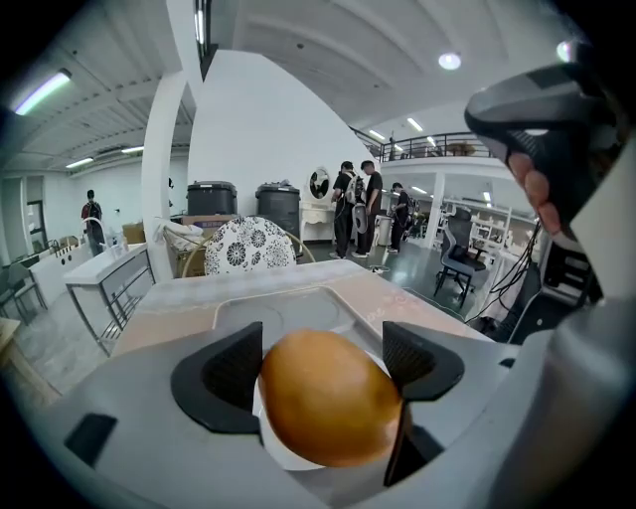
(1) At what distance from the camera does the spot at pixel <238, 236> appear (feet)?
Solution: 2.0 feet.
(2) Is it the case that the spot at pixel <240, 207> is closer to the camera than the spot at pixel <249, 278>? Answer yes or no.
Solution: No.
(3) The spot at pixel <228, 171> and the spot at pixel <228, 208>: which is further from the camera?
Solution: The spot at pixel <228, 171>.
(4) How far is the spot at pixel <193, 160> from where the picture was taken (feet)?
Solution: 5.2 feet.
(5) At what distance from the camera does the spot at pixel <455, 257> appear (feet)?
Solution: 5.2 feet.
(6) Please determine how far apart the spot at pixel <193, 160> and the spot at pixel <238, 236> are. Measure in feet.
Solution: 7.2 feet.
